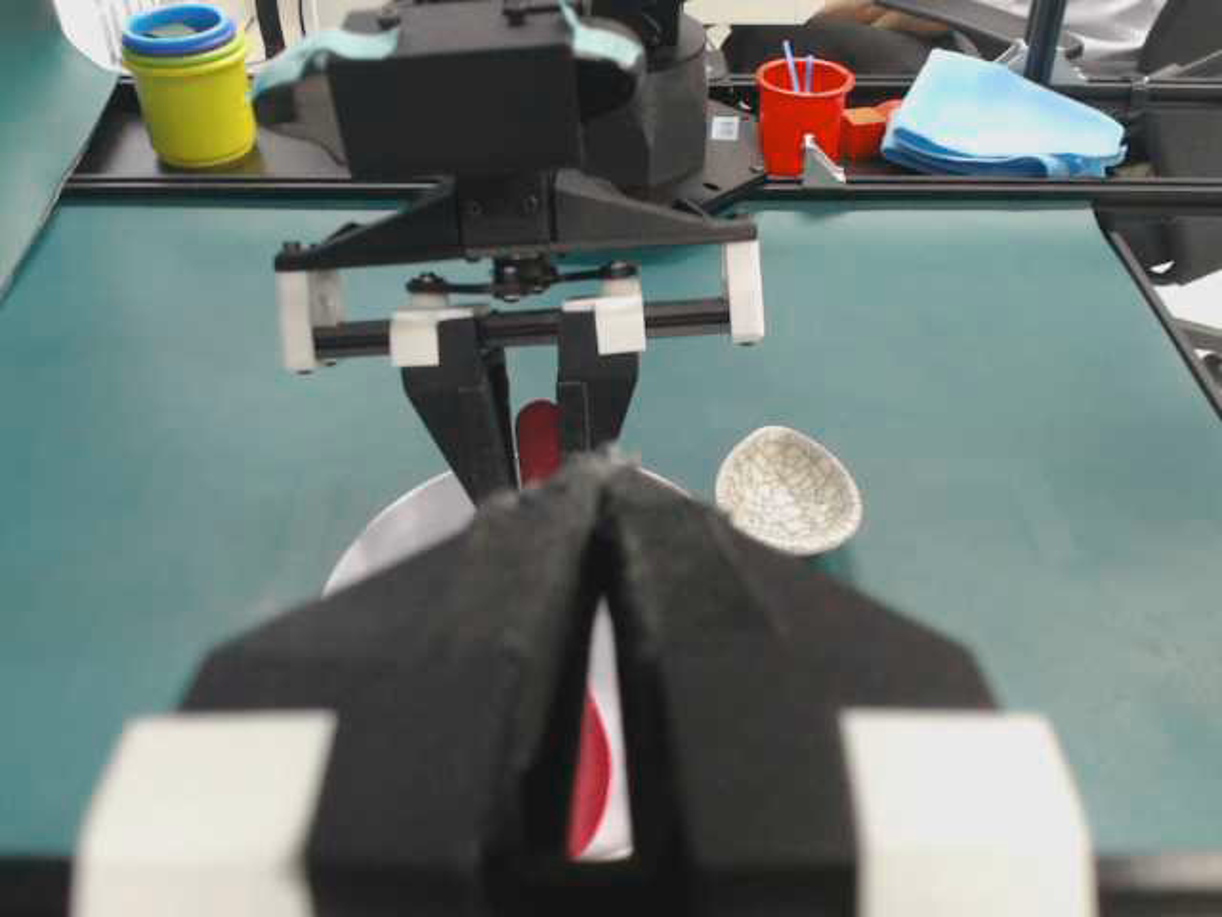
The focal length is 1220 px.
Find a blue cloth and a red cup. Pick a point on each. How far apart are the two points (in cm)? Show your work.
Blue cloth: pixel (1012, 115), depth ~ 88.3 cm
Red cup: pixel (799, 111), depth ~ 83.0 cm
Offset across the image ~ 16.6 cm
Depth offset = 88.3 - 83.0 = 5.3 cm
Distance = sqrt(offset across the image**2 + depth offset**2) = sqrt(16.6**2 + 5.3**2) = 17.4 cm
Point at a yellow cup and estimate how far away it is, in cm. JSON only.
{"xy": [186, 86], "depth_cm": 81.1}
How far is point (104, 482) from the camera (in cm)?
58.6
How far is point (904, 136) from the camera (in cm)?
85.2
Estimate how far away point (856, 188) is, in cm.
81.2
